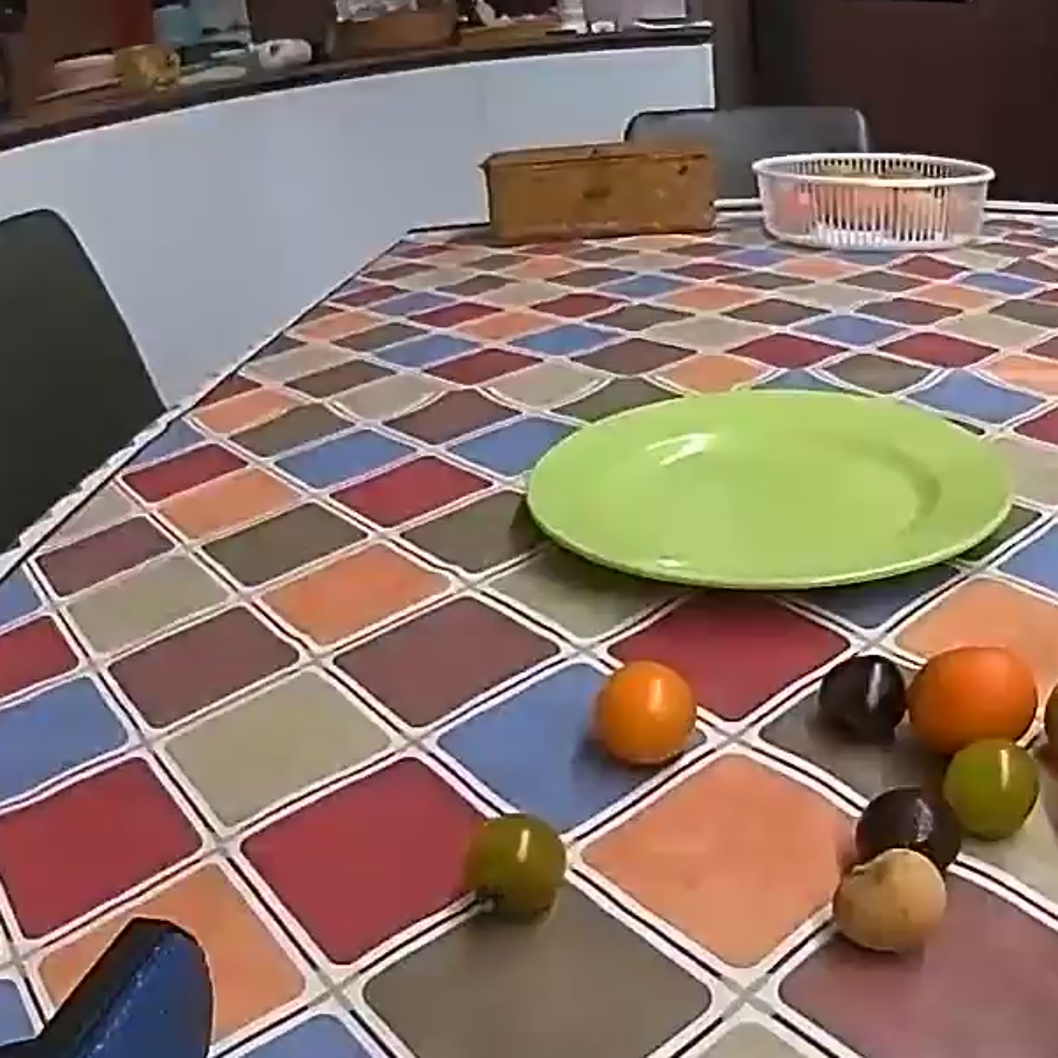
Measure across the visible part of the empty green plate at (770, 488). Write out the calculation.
Actual size ≈ 21.6 cm
Edges: (523, 490), (1011, 490)
Size in pixels = 1011 - 523 = 488 px
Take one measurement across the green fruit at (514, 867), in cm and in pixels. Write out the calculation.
Actual size ≈ 2.8 cm
Edges: (500, 919), (529, 816)
Size in pixels = sqrt((529 - 500)^2 + (919 - 816)^2) = 107 px
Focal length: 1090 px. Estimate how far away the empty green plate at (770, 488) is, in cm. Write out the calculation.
Distance from the camera = focal length * actual size / size in pixels = 1090 * 21.6 / 488 = 48.2 cm
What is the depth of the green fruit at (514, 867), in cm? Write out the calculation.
Distance from the camera = focal length * actual size / size in pixels = 1090 * 2.8 / 107 = 28.5 cm
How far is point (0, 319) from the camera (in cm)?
101.4
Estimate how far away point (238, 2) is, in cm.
206.4
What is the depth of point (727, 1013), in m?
0.248
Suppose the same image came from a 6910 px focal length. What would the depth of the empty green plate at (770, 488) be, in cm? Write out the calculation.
Distance from the camera = focal length * actual size / size in pixels = 6910 * 21.6 / 488 = 305.9 cm
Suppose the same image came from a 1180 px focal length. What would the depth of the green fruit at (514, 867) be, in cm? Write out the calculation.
Distance from the camera = focal length * actual size / size in pixels = 1180 * 2.8 / 107 = 30.9 cm
